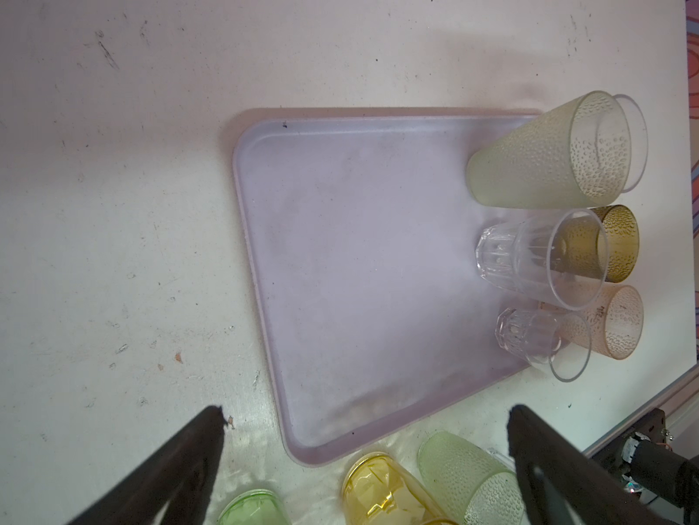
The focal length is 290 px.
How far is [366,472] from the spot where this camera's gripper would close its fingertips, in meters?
0.227

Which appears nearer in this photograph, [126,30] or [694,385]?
[126,30]

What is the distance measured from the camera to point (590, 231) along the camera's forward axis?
28.0 cm

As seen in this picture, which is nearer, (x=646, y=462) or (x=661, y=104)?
(x=646, y=462)

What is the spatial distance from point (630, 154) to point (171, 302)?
1.230 feet

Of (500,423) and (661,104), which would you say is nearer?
(500,423)

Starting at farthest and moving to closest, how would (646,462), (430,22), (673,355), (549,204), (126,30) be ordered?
(673,355), (646,462), (430,22), (549,204), (126,30)

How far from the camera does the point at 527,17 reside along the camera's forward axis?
32.8 cm

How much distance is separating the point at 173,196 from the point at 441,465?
312 mm

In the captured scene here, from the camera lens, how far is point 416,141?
0.281m

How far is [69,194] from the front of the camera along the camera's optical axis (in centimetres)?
19.5

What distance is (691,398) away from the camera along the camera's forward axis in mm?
525

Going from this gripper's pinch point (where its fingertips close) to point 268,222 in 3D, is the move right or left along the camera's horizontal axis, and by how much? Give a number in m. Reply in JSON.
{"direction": "left", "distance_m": 0.068}

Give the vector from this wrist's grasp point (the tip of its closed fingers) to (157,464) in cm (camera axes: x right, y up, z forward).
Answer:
(-5.0, 0.4, -2.3)

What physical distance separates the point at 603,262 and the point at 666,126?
0.388 m

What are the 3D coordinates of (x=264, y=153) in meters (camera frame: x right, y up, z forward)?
(-0.065, 0.080, 0.232)

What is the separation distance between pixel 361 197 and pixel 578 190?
16.7cm

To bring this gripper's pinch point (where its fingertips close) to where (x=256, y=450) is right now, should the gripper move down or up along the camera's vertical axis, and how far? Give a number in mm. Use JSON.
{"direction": "down", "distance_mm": 95}

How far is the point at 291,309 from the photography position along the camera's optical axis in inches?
9.74

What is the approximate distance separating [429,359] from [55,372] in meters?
0.293

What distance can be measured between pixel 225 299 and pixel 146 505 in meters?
0.174

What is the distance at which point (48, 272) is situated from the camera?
0.194 meters

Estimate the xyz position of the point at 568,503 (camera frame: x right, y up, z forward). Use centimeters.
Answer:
(5.2, -5.4, 6.8)

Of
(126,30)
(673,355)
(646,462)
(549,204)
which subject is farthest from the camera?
(673,355)

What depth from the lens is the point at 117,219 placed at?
0.671 feet

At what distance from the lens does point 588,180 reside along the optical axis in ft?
0.686

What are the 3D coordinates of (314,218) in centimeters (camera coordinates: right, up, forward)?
(-2.9, 3.5, 25.0)
